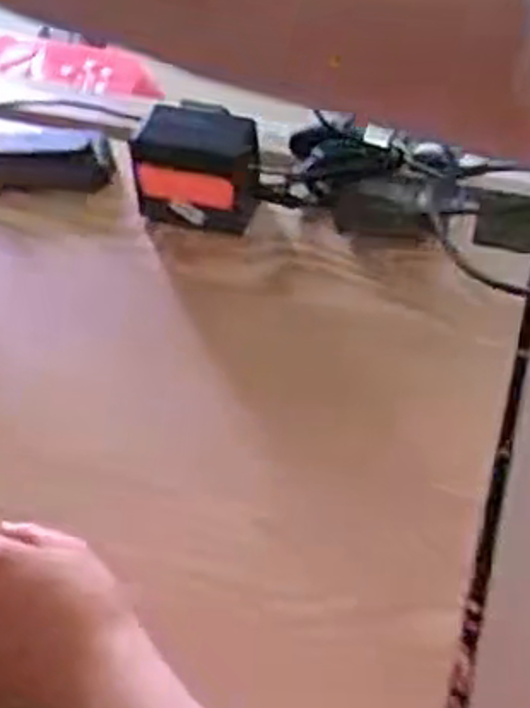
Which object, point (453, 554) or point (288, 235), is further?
point (288, 235)

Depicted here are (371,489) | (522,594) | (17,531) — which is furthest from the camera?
(522,594)

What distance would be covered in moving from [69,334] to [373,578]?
0.853ft

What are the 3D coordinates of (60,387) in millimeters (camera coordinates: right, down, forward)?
(-125, 20, 661)

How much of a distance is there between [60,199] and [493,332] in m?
0.314

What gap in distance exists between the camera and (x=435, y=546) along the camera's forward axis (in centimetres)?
57.3

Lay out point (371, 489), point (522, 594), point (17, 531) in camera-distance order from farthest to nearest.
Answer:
point (522, 594), point (371, 489), point (17, 531)

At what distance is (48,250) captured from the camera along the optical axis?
2.404 feet

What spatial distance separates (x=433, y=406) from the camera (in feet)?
2.092

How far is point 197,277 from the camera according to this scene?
71.3 centimetres

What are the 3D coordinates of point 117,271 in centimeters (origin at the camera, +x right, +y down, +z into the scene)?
(-10.0, -5.6, 72.3)

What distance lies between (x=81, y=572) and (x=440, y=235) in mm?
326

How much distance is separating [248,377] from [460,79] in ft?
0.954

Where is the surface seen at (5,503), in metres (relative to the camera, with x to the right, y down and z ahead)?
(-0.140, 0.080, 0.589)

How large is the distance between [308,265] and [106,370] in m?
0.150

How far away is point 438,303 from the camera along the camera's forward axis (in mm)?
685

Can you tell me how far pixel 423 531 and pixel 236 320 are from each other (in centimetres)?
19.2

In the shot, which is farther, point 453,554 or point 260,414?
point 260,414

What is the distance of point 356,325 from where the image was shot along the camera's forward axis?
0.685 meters

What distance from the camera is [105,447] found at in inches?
24.75

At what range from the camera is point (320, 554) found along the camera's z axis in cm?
56.9

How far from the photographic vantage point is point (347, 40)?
0.428 metres

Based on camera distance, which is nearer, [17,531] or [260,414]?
[17,531]
